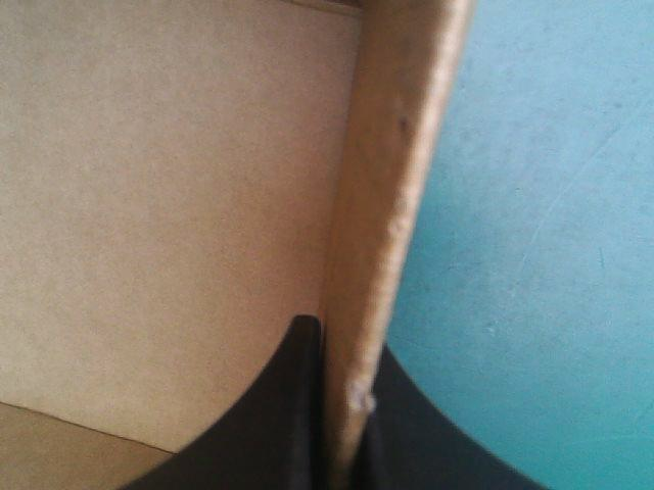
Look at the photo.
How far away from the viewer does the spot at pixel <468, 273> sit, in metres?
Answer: I'd estimate 0.187 m.
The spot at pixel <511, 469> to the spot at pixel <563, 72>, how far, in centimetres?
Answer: roughly 14.7 cm
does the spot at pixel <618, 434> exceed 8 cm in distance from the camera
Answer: Yes.
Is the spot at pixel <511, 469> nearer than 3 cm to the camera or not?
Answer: No.
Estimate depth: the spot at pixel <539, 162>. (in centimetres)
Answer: 17.8 cm or so.
